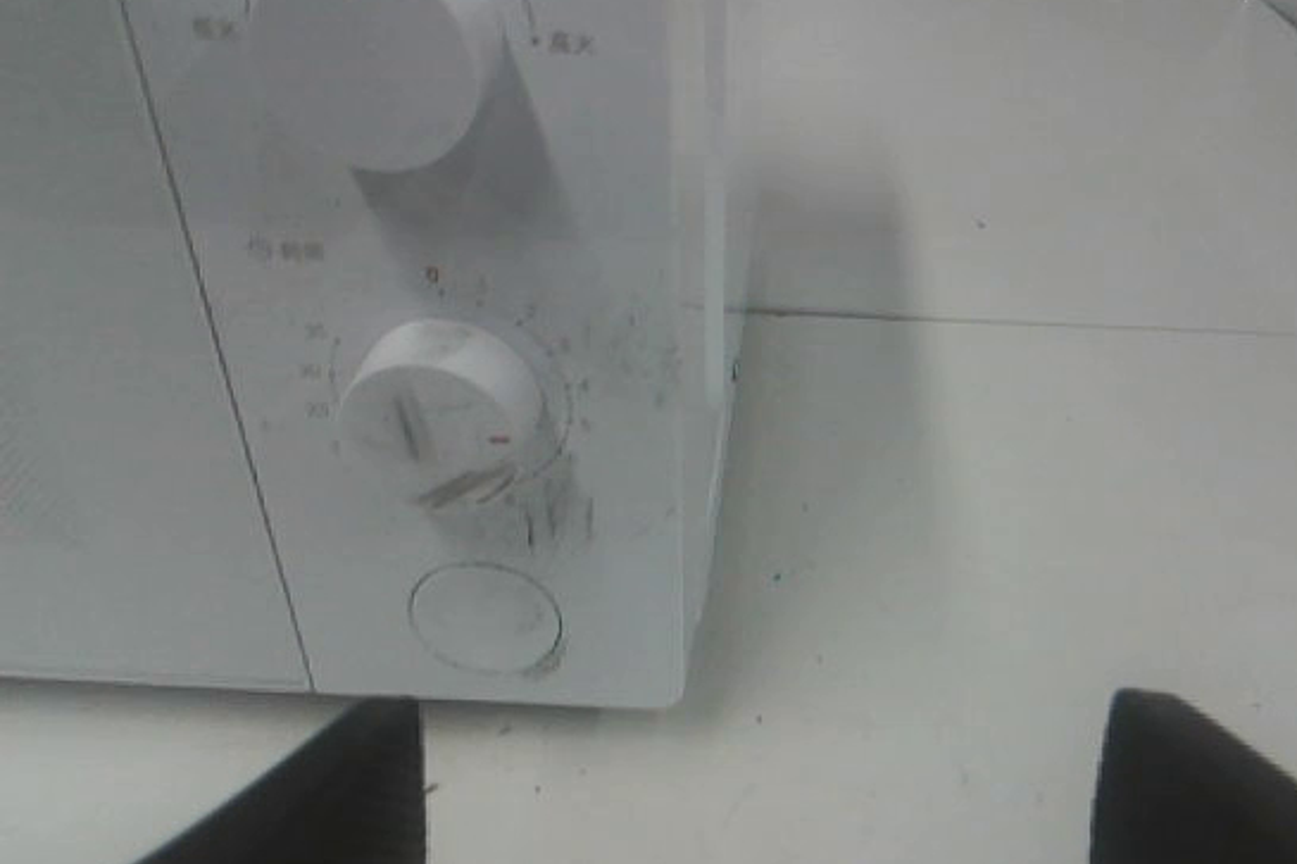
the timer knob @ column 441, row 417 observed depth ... 231mm.
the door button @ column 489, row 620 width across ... 35mm.
